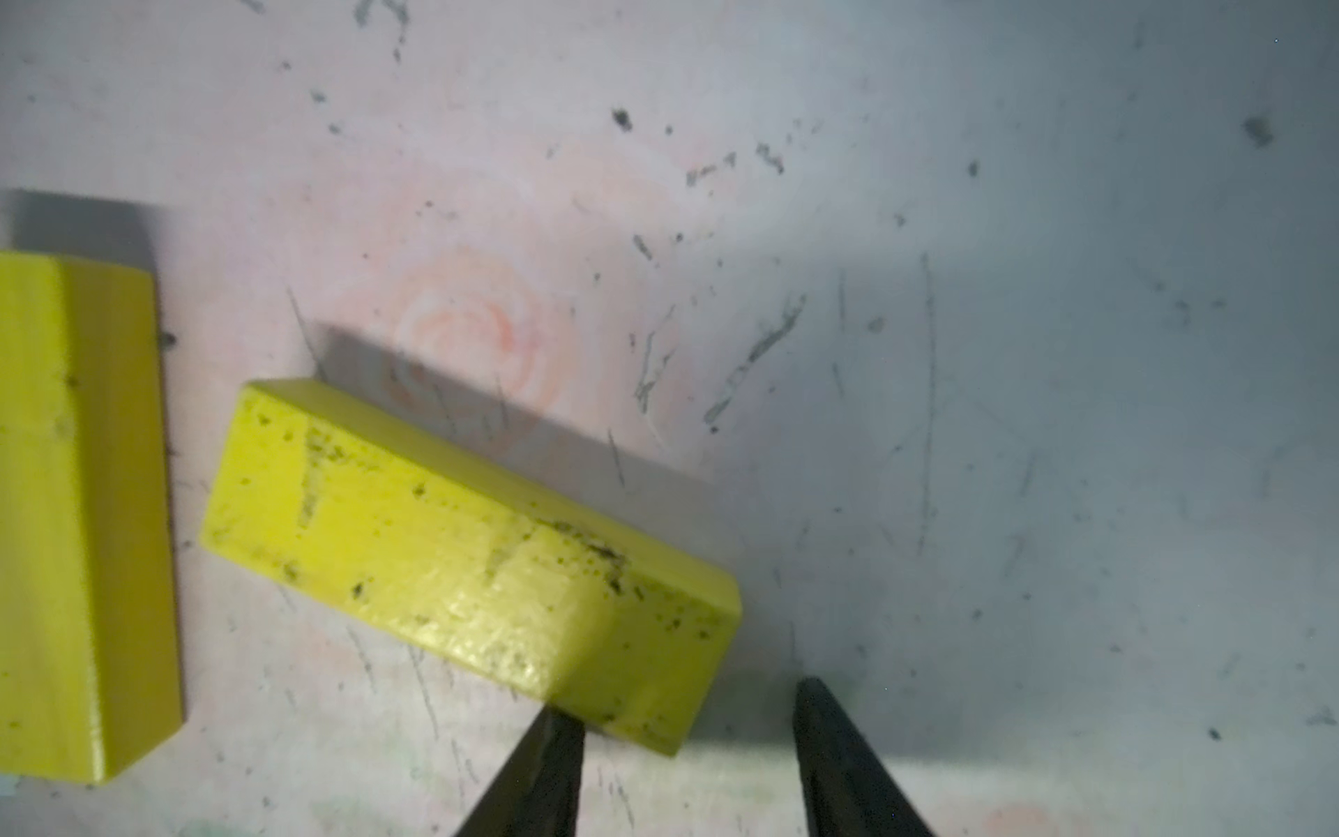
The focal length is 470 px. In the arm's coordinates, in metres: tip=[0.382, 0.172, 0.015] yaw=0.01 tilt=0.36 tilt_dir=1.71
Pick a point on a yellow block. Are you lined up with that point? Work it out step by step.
Yellow block: pixel (360, 510)
Going straight down, the gripper lands at: (678, 702)
Offset right in the image ≈ -0.052 m
Offset up in the image ≈ 0.041 m
Image right, in the arm's axes = (cos(yaw), sin(yaw)) = (cos(0.01), sin(0.01)) = (1.000, 0.010)
Image up, in the arm's axes = (-sin(yaw), cos(yaw)) = (-0.010, 1.000)
Move = offset right × image right + offset up × image up = -0.052 × (1.000, 0.010) + 0.041 × (-0.010, 1.000) = (-0.052, 0.040) m
Goal = tip + move = (0.382, 0.172) + (-0.052, 0.040) = (0.330, 0.212) m
Distance to move = √((-0.052)² + 0.040²) = 0.066 m
Lined up (within 0.02 m)? 0.066 ≥ 0.02, so no
